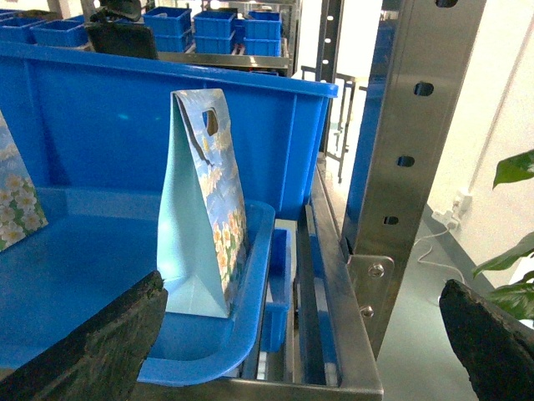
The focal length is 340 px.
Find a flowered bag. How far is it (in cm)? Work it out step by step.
Location: (203, 242)
Edge pixels: (199, 314), (208, 90)
Apparent size = sqrt((208 - 199)^2 + (314 - 90)^2) = 224 px
Real size: about 16.6 cm
Distance from the camera = focal length * real size / apparent size = 340 * 16.6 / 224 = 25.2 cm
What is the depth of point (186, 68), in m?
0.35
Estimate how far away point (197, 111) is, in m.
0.21
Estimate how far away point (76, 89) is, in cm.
35.9
